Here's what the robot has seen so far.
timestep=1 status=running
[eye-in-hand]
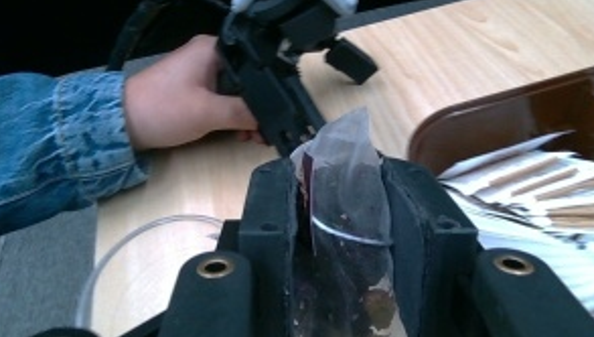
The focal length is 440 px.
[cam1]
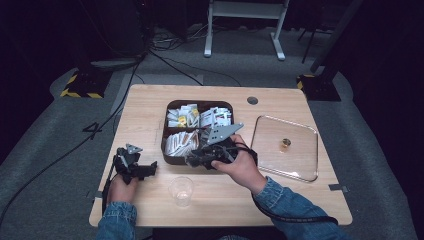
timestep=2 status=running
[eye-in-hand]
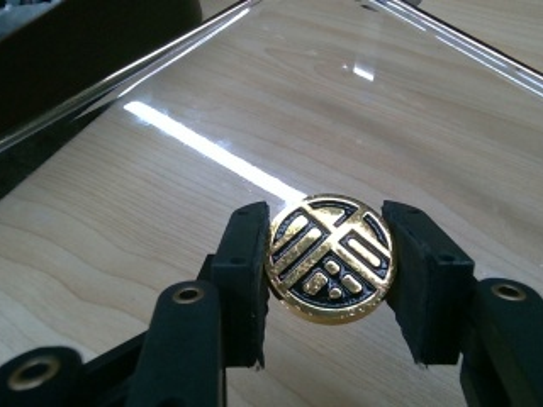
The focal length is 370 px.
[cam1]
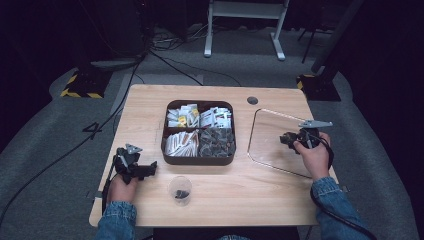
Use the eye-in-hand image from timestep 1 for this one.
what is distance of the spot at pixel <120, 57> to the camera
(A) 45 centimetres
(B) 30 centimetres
(B) 30 centimetres

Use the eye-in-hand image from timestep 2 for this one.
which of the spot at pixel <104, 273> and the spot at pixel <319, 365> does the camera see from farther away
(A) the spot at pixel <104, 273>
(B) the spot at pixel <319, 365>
(A) the spot at pixel <104, 273>

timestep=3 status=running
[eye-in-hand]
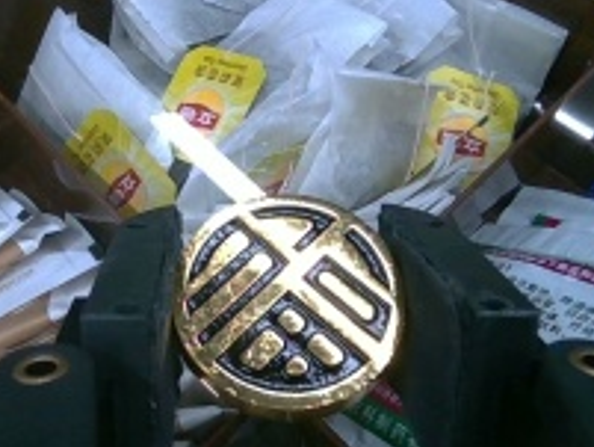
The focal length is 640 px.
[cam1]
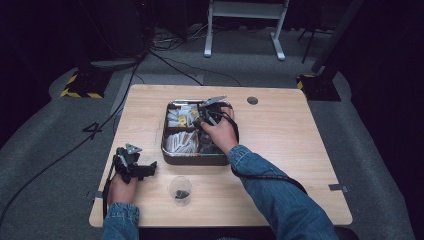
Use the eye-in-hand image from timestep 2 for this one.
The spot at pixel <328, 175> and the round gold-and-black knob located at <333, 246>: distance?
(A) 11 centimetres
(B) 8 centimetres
(A) 11 centimetres

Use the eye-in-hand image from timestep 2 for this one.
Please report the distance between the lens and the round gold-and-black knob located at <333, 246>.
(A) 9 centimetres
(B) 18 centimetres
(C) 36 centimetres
(A) 9 centimetres

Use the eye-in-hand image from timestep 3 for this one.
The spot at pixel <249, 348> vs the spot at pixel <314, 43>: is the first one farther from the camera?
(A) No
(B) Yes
(A) No

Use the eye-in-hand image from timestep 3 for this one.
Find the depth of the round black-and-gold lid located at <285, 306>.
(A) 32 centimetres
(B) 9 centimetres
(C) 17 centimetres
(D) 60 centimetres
(B) 9 centimetres

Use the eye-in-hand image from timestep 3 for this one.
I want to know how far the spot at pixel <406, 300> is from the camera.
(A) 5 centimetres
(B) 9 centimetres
(B) 9 centimetres

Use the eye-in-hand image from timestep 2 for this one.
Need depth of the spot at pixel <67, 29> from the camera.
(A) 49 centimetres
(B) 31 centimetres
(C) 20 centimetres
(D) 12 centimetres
(C) 20 centimetres

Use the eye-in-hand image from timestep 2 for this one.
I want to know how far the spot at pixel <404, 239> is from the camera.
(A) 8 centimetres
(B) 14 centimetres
(A) 8 centimetres

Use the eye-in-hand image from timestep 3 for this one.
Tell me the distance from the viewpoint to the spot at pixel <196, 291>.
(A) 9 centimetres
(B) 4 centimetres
(A) 9 centimetres

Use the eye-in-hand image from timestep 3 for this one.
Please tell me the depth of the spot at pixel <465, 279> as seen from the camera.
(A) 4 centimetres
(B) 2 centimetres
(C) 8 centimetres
(C) 8 centimetres

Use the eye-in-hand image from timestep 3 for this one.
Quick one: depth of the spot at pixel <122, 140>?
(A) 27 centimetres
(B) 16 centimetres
(B) 16 centimetres

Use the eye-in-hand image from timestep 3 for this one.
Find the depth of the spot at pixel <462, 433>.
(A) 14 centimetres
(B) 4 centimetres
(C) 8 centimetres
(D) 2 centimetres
(C) 8 centimetres

